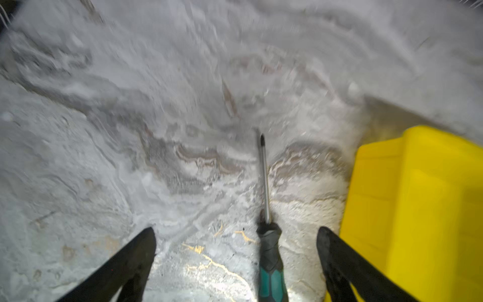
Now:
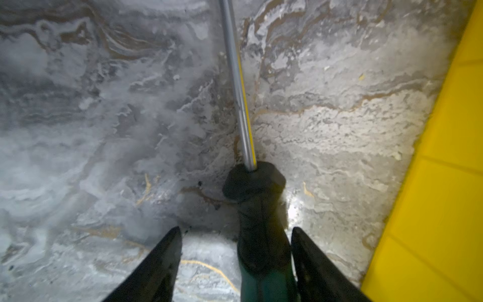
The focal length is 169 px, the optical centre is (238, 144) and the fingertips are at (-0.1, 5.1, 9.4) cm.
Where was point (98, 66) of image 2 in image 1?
[214, 174]
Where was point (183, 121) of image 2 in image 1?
[241, 199]
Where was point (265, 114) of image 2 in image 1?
[274, 201]
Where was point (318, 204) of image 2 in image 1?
[296, 249]
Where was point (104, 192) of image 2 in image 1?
[202, 227]
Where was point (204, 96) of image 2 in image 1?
[251, 190]
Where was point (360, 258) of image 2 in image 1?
[320, 287]
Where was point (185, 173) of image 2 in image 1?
[238, 223]
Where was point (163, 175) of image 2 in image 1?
[228, 222]
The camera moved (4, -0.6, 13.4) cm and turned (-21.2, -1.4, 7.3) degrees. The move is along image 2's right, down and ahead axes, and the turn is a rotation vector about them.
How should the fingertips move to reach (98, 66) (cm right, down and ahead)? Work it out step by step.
Same point in image 1: (214, 174)
Lens distortion: small
With the camera's turn undone = (214, 174) rotated by (21.2, 1.4, -7.3) degrees = (218, 113)
Shift in x = 218 - 98 = 120 px
Pixels from centre = 218 - 238 = -20 px
Depth = (focal length · move right - pixels from centre · move ahead) / shift = (169 · 4 - (-20) · 13.4) / 120 = (676 - (-268)) / 120 = 944 / 120 = 7.9 cm
Right of the camera ≈ -6.6 cm
Down from the camera ≈ -3.4 cm
From the fingertips = (right, down, depth) - fingertips = (-6.6, -3.4, 7.9) - (-0.1, 5.1, 9.4) = (-6.5, -8.5, -1.5) cm
Is that point where the fingertips would close? no
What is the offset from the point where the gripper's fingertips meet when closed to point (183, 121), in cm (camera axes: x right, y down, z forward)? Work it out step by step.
Same point in image 1: (241, 199)
Lens distortion: small
With the camera's turn undone = (241, 199) rotated by (21.2, 1.4, -7.3) degrees = (248, 134)
Shift in x = 248 - 183 = 65 px
Pixels from centre = 248 - 238 = 10 px
Depth = (focal length · move right - pixels from centre · move ahead) / shift = (169 · 4 - 10 · 13.4) / 65 = (676 - 134) / 65 = 542 / 65 = 8.3 cm
Right of the camera = (x - centre x) · depth / focal length = (183 - 238) · 8.3 / 169 = -2.7 cm
Down from the camera = (y - centre y) · depth / focal length = (121 - 144) · 8.3 / 169 = -1.1 cm
From the fingertips = (right, down, depth) - fingertips = (-2.7, -1.1, 8.3) - (-0.1, 5.1, 9.4) = (-2.6, -6.2, -1.1) cm
Is that point where the fingertips would close? no
